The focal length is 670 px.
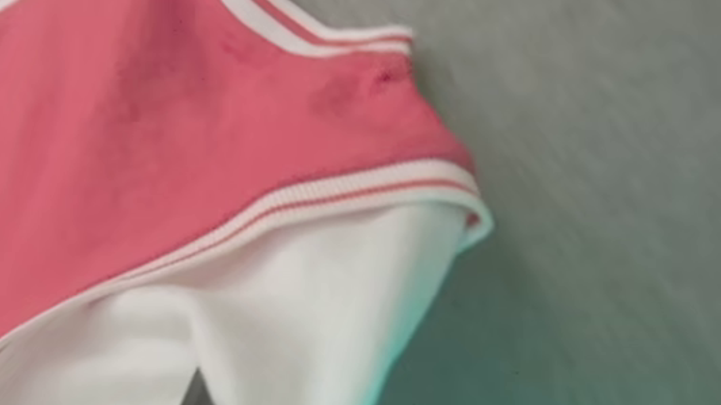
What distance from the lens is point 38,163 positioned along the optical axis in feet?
0.765

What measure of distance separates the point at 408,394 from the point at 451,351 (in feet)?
0.047

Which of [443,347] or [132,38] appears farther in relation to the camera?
[132,38]

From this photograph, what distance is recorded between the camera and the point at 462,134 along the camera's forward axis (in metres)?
0.190

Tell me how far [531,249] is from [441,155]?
0.035 meters

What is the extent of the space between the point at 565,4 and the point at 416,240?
0.101 metres

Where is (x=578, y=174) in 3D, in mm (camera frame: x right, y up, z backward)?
(50, 6, -173)

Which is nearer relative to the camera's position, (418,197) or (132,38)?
(418,197)

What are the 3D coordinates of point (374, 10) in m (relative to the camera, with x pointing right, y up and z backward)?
(0.003, 0.060, -0.230)

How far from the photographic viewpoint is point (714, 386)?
0.462 feet

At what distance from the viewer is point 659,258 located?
0.513 feet

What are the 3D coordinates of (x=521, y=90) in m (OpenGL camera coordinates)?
(0.040, 0.028, -0.191)

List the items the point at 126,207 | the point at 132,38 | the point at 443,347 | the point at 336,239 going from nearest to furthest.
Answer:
the point at 336,239, the point at 443,347, the point at 126,207, the point at 132,38

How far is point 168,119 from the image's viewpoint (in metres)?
0.211

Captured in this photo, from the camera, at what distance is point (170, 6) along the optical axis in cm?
24.8

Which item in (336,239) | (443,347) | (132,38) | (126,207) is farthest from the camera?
(132,38)

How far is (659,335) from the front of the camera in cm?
14.9

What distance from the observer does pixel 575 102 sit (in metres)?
0.183

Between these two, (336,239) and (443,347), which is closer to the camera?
(336,239)

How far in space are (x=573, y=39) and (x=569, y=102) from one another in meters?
0.019

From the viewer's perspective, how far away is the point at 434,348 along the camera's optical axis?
6.40 inches

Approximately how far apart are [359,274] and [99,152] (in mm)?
122

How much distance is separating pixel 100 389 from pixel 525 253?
0.104 meters
